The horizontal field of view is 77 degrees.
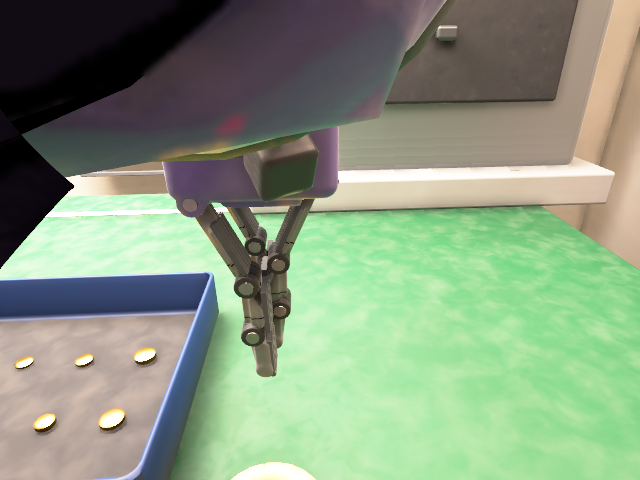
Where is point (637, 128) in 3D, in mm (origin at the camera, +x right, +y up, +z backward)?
(1430, 502, -1807)

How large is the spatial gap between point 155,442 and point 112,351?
0.24 meters

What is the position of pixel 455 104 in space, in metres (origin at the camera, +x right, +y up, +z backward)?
(0.340, 0.340, -1.006)

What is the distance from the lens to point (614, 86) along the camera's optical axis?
188.3 cm

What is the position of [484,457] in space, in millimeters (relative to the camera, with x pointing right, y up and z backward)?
(172, -228, -420)

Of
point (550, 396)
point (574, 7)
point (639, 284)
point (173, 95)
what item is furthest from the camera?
point (574, 7)

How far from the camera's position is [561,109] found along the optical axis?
40.34 inches

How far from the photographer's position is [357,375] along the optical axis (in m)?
0.53

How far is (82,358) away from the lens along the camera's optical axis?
538mm

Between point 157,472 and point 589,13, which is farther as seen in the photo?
point 589,13

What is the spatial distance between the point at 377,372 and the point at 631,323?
0.41m

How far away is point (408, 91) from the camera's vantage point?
96.7 centimetres

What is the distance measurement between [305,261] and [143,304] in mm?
309

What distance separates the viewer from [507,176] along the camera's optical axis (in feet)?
3.36

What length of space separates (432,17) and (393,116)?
3.277ft

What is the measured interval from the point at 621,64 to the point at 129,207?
2.17 metres

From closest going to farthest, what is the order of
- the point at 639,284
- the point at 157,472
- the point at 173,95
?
the point at 173,95 < the point at 157,472 < the point at 639,284

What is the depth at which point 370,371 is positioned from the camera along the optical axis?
533 millimetres

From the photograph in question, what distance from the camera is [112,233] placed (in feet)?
3.09

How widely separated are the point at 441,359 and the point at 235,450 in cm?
29.1

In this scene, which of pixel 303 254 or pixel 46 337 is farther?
pixel 303 254

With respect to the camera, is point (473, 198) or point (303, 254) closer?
point (303, 254)

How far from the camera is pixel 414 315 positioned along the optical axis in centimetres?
64.2
